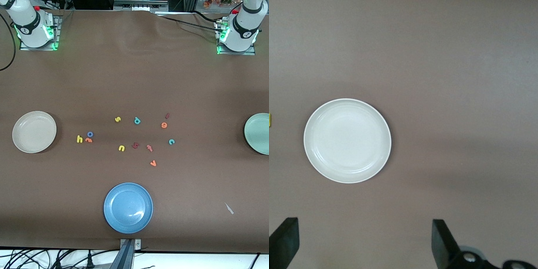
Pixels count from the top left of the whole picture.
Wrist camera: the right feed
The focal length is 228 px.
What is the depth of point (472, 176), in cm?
55.4
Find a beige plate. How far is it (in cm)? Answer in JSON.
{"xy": [347, 141], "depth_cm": 53.4}
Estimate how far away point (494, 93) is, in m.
0.505
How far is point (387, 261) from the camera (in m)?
0.617
